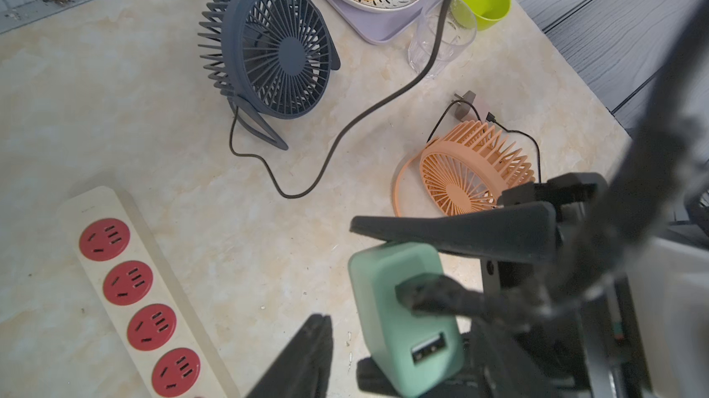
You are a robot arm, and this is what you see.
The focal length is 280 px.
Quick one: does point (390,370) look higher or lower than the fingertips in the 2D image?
lower
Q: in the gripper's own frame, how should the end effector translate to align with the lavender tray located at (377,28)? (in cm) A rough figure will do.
3 to the left, then 7 up
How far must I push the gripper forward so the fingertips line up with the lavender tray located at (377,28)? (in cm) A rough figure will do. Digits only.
42
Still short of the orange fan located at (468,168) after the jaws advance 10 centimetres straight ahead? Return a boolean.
true
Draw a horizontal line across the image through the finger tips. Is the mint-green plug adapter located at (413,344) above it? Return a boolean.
false
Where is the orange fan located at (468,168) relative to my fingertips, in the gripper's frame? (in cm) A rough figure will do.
8 to the right, then 5 down, then 19 forward
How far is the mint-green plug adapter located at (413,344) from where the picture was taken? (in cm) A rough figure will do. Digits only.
9
